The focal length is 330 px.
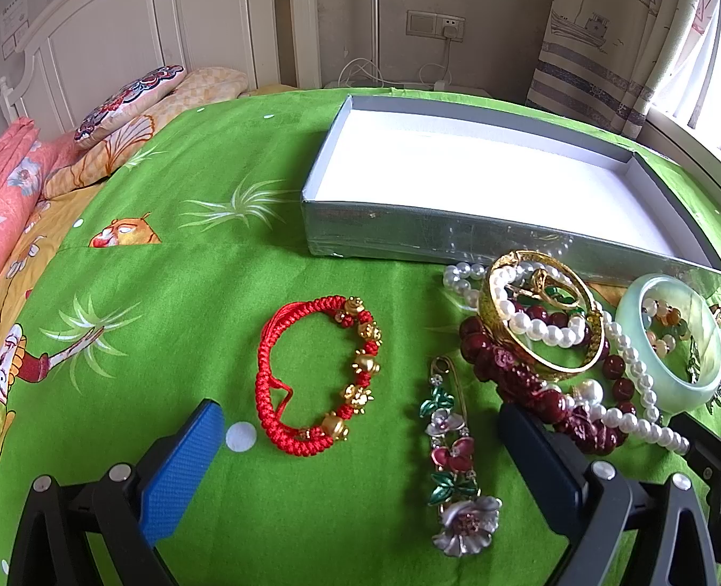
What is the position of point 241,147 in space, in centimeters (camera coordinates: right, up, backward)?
(-10.2, 12.6, -25.2)

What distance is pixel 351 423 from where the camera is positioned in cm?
11.2

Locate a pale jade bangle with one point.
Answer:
(683,381)

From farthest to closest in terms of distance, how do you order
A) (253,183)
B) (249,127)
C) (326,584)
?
(249,127)
(253,183)
(326,584)

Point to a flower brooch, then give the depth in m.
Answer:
(455,472), 0.094 m

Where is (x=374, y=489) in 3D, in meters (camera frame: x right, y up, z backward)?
(0.005, -0.066, -0.097)

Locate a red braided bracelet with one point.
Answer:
(269, 381)

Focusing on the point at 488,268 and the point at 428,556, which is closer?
the point at 428,556

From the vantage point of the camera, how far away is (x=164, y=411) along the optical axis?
112 mm

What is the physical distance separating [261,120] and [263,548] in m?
0.341

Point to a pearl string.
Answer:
(635, 370)

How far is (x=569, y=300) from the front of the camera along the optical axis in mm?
129

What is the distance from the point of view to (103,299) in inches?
5.83

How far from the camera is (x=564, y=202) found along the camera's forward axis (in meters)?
0.201

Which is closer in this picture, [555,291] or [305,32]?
[555,291]

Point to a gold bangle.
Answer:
[542, 354]

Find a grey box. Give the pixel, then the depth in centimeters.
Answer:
(406, 228), 14.4 centimeters

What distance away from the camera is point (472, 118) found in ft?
0.822

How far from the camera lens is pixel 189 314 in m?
0.143

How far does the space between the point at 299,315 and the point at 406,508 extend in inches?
3.43

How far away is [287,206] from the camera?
0.192 metres

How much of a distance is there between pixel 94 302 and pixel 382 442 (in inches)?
6.95

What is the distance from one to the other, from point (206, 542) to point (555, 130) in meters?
0.374
